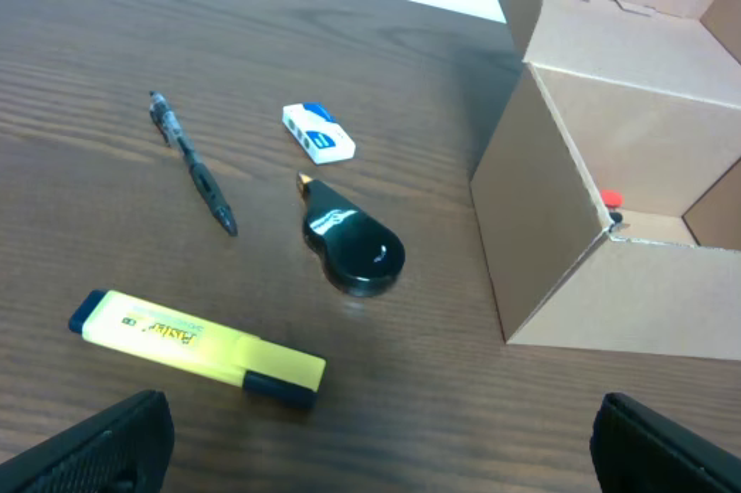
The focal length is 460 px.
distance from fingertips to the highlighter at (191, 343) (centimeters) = 14.0
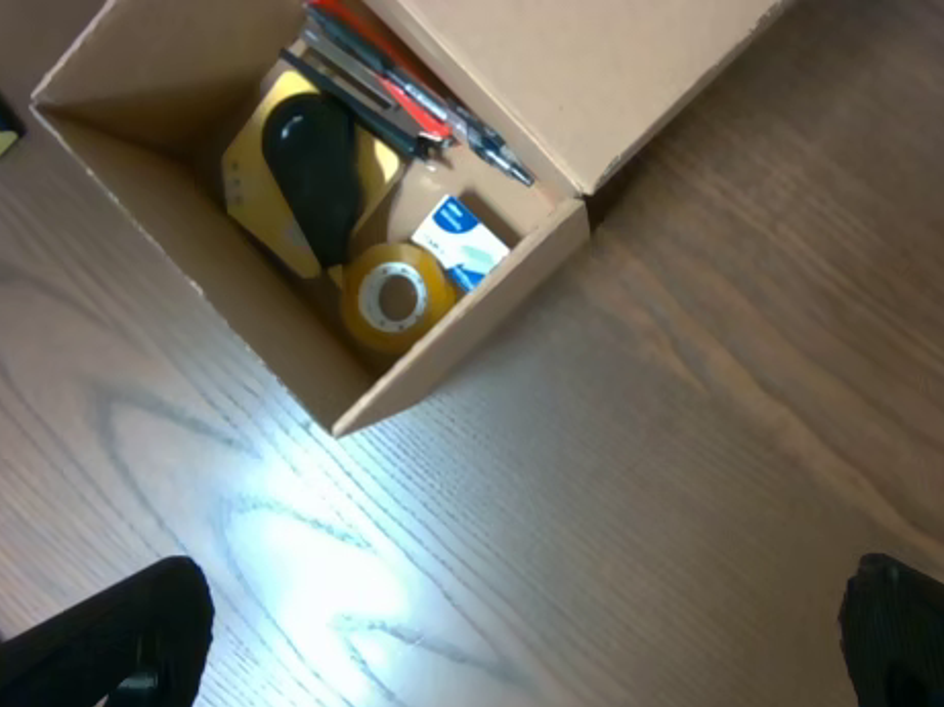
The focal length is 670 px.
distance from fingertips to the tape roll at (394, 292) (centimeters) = 26.1
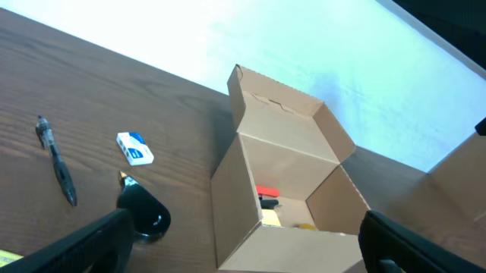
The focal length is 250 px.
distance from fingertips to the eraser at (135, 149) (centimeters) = 28.0
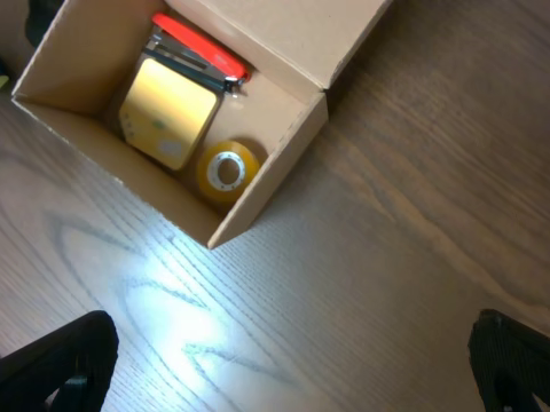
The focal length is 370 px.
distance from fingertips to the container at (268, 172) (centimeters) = 17.1
